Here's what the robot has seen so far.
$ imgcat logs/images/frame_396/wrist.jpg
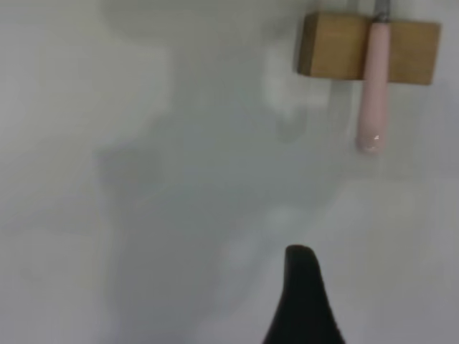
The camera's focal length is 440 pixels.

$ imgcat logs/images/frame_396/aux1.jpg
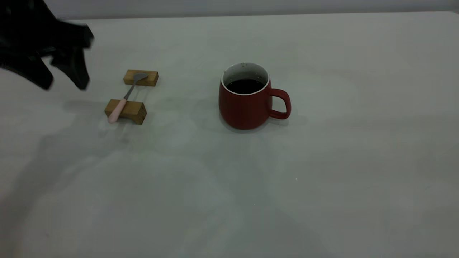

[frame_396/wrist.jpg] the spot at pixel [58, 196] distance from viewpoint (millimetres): 246
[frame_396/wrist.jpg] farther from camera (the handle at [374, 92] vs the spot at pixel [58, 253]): spot at pixel [58, 253]
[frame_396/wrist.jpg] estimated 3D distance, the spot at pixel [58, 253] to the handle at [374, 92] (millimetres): 193
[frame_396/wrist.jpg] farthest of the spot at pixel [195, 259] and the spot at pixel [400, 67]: spot at pixel [195, 259]
